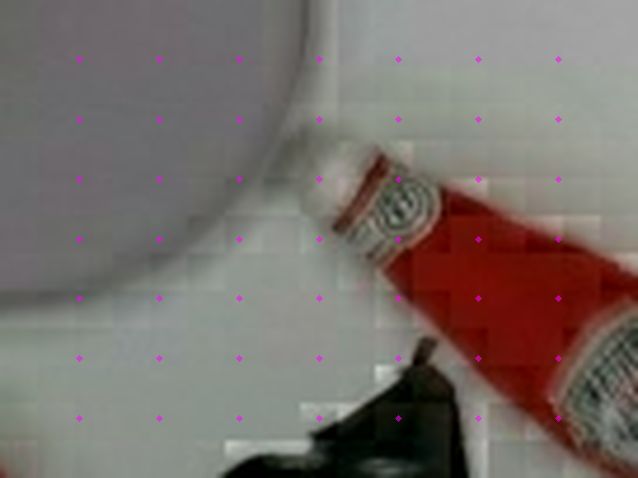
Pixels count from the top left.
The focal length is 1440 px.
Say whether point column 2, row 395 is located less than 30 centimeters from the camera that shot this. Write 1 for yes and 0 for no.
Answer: 0
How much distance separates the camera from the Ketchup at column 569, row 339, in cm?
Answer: 49.7
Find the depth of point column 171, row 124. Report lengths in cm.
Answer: 52.2
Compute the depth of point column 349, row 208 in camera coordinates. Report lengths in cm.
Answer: 51.4
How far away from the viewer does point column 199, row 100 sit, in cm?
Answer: 52.1
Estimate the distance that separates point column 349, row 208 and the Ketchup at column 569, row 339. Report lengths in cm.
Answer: 9.0
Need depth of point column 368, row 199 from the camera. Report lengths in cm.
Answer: 51.1
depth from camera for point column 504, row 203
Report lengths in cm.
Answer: 52.5
